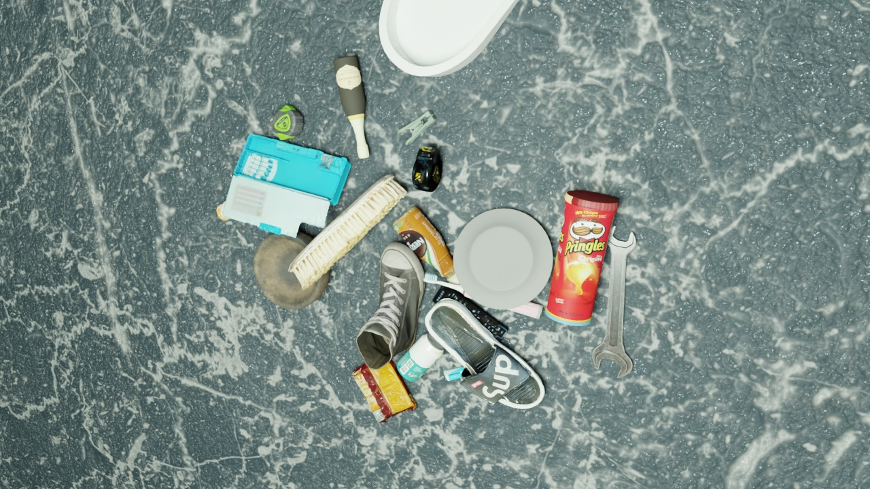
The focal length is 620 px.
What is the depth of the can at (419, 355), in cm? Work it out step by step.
Opposite edges: (437, 342), (402, 377)
Actual span across the view ~ 9.7 cm
Span in the image = sqrt((437 - 402)**2 + (377 - 342)**2) = 49 px
Depth = focal length * actual span / span in the image = 620 * 9.7 / 49 = 122.7 cm
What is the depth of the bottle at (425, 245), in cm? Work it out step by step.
Opposite edges: (401, 216), (458, 281)
Actual span across the view ~ 16.2 cm
Span in the image = sqrt((458 - 401)**2 + (281 - 216)**2) = 86 px
Depth = focal length * actual span / span in the image = 620 * 16.2 / 86 = 116.8 cm
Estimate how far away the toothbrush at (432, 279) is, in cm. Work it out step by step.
Opposite edges: (424, 279), (542, 312)
Actual span across the view ~ 22.4 cm
Span in the image = sqrt((542 - 424)**2 + (312 - 279)**2) = 123 px
Depth = focal length * actual span / span in the image = 620 * 22.4 / 123 = 112.9 cm
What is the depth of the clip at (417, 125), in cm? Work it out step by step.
Opposite edges: (399, 135), (433, 112)
Actual span across the view ~ 7.4 cm
Span in the image = sqrt((433 - 399)**2 + (135 - 112)**2) = 41 px
Depth = focal length * actual span / span in the image = 620 * 7.4 / 41 = 111.9 cm
